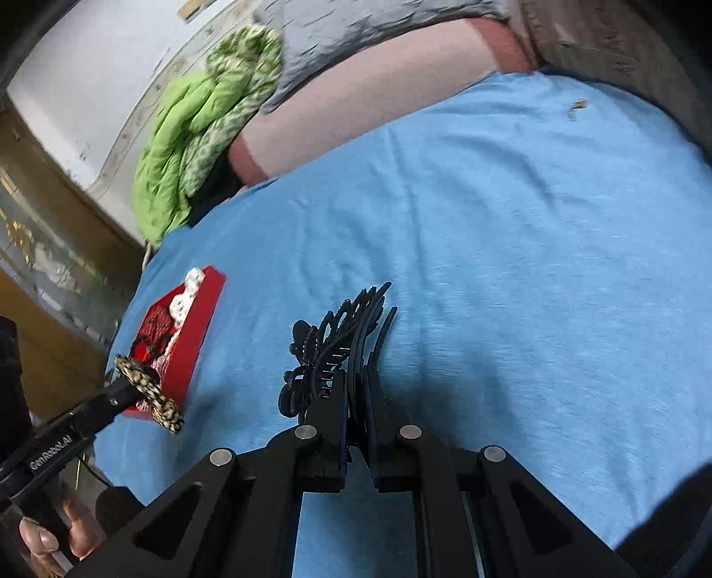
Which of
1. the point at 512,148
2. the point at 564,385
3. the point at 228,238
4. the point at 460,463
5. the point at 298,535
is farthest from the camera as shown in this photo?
the point at 228,238

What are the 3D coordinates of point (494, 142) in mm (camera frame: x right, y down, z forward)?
(166, -190, 244)

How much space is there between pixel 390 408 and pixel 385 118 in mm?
595

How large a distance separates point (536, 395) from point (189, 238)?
2.673 ft

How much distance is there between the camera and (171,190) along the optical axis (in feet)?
2.184

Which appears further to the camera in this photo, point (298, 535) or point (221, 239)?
point (221, 239)

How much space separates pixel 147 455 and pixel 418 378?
0.368 m

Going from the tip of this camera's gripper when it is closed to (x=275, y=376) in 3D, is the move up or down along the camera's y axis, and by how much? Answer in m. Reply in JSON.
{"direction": "down", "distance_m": 0.022}

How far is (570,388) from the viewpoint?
10.2 centimetres

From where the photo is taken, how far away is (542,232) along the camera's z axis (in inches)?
6.26

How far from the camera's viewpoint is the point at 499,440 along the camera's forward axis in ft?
0.365

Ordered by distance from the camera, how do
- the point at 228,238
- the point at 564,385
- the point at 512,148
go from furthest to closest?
the point at 228,238 → the point at 512,148 → the point at 564,385

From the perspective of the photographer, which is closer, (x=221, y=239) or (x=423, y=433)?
(x=423, y=433)

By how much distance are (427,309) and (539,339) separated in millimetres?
78

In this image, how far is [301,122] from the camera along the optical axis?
0.512 metres

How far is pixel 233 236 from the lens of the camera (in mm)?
492

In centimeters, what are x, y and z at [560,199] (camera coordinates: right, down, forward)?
(17.0, -8.7, 16.1)

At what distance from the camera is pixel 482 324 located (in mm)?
153

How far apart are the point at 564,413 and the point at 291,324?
8.80 inches

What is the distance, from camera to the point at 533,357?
0.406 ft

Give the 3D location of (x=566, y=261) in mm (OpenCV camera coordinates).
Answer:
(142, -30, 138)

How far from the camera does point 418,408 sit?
14.6 centimetres

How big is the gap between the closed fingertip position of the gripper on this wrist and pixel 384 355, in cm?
5.4

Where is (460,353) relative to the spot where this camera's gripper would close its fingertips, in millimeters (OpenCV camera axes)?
(63, -9, 22)

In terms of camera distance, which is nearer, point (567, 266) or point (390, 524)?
point (390, 524)

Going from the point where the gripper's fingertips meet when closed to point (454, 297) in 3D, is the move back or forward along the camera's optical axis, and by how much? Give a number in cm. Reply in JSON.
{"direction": "forward", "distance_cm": 4.6}

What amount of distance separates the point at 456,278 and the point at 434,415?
96 mm
